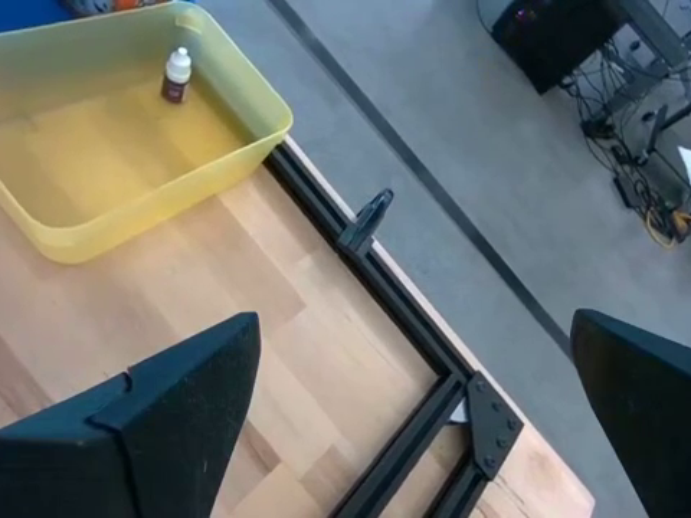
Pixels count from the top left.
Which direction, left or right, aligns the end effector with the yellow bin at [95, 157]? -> left
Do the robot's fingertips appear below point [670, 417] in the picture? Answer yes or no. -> no
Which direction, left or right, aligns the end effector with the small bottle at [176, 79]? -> left
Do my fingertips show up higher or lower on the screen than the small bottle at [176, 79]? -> lower
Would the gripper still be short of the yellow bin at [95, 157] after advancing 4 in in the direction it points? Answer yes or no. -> yes
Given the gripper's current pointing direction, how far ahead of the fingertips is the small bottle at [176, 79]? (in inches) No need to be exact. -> 11 in
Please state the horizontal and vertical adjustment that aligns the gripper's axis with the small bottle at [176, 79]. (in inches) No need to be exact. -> 7 in to the left and 2 in up
